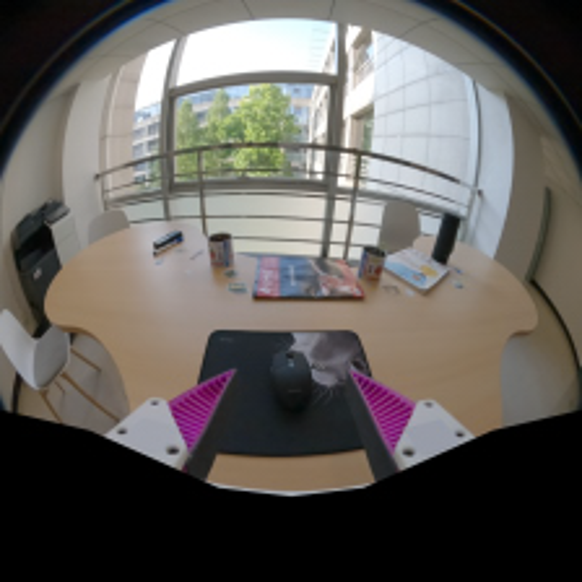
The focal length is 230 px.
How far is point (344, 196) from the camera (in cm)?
181.0
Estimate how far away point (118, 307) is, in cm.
46.6
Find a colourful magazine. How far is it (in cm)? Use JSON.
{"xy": [307, 276], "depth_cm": 62.1}
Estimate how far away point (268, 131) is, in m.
1.518
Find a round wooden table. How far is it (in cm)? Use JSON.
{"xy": [157, 300], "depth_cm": 50.8}
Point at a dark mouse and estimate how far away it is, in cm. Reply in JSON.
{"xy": [292, 378], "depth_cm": 31.8}
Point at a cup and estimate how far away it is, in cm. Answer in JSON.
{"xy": [372, 263], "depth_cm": 59.6}
